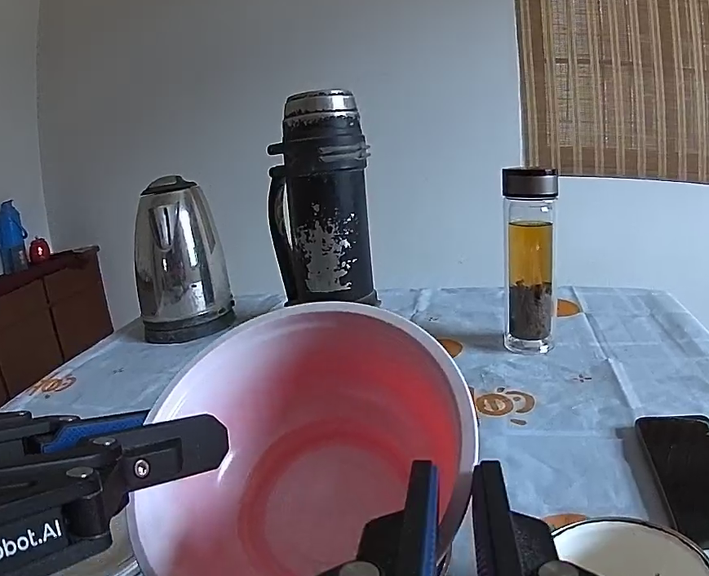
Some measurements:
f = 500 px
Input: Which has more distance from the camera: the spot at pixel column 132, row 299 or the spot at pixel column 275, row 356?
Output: spot at pixel column 132, row 299
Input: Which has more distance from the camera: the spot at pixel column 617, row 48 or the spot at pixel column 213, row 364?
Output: spot at pixel column 617, row 48
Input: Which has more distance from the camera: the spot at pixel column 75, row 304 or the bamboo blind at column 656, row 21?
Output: spot at pixel column 75, row 304
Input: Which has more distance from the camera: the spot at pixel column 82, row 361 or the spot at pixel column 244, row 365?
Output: spot at pixel column 82, row 361
